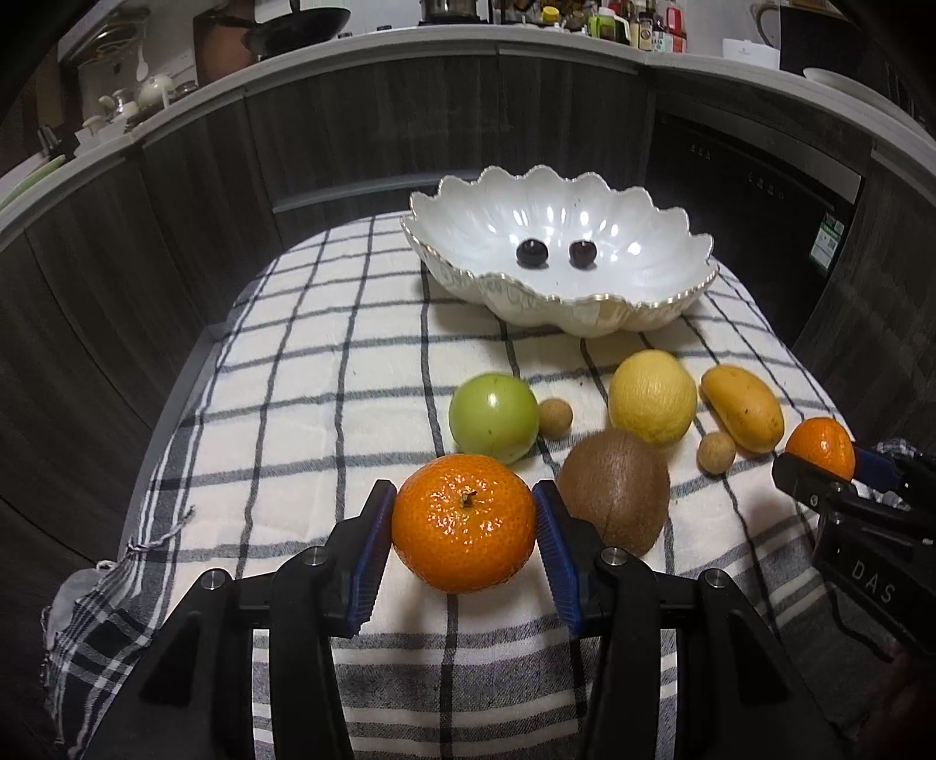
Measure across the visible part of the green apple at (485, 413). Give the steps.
Real size: about 4.8 cm
Edges: (449, 403), (539, 428)
Apparent size = sqrt((539 - 449)^2 + (428 - 403)^2) = 93 px
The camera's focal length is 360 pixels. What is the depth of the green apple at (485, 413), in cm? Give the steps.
Depth = focal length * real size / apparent size = 360 * 4.8 / 93 = 18.6 cm
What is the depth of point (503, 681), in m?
0.12
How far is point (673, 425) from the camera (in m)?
0.17
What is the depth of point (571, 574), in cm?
7.0
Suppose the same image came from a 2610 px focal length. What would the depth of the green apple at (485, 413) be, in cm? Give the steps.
Depth = focal length * real size / apparent size = 2610 * 4.8 / 93 = 134.7 cm
